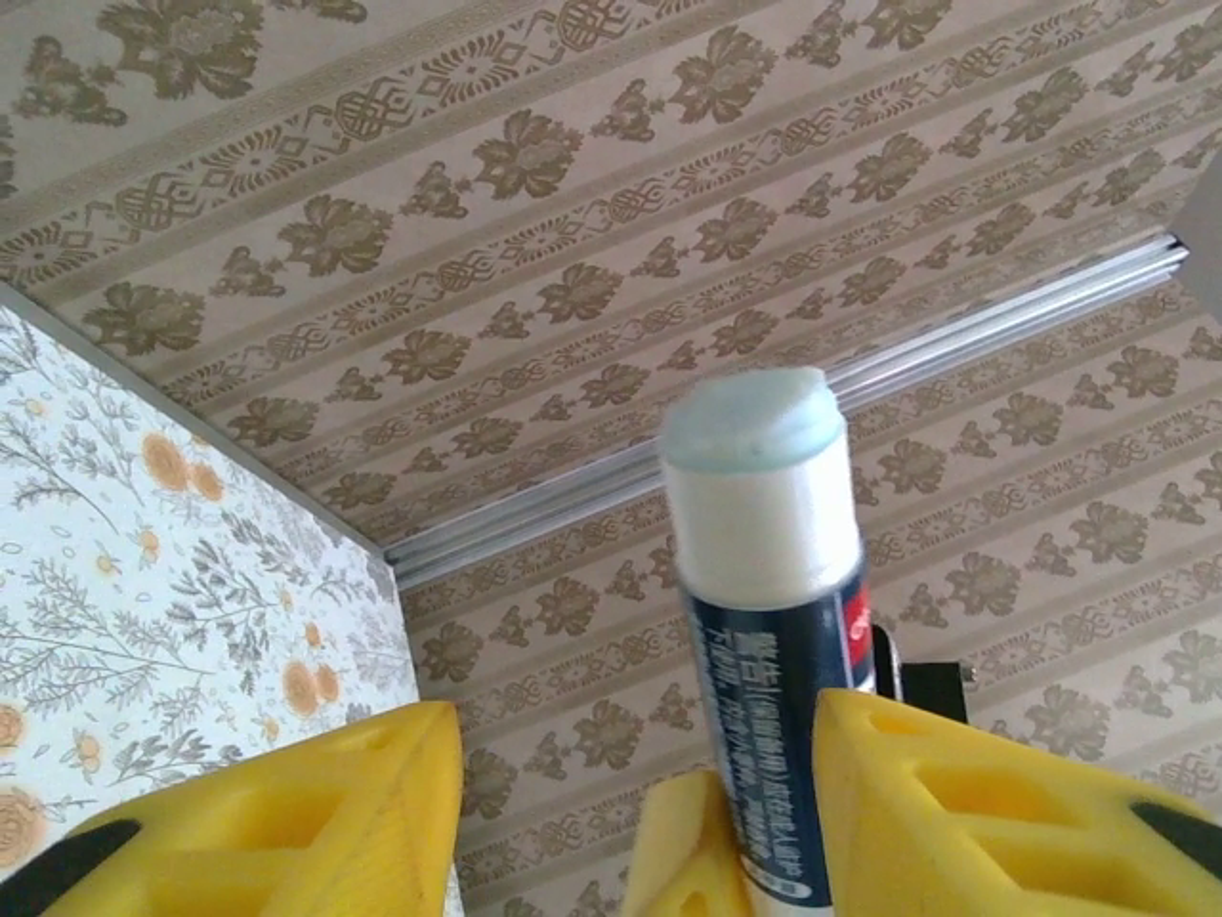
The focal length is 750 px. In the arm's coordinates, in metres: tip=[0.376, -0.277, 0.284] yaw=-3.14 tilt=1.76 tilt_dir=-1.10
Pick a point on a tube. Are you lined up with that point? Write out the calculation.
Tube: pixel (766, 572)
Spot straight below the gripper: (631, 732)
Error right in the picture ~ -0.012 m (measured in the arm's xy plane; from this camera angle, the point appears right of the landing spot)
Error up in the picture ~ -0.005 m (measured in the arm's xy plane; from this camera angle, the point appears above the landing spot)
Picture right, in the arm's axes = (cos(yaw), sin(yaw)) = (cos(-3.14), sin(-3.14)) = (-1.000, -0.002)
Picture up, in the arm's axes = (-sin(yaw), cos(yaw)) = (0.002, -1.000)
Move = error right * picture right + error up * picture up = -0.012 * (-1.000, -0.002) + (-0.005) * (0.002, -1.000) = (0.012, 0.005) m
Target = tip + move = (0.376, -0.277) + (0.012, 0.005) = (0.388, -0.272) m
Length of the move = sqrt(0.012**2 + 0.005**2) = 0.013 m
Lined up (within 0.02 m)? 0.013 < 0.02, so yes
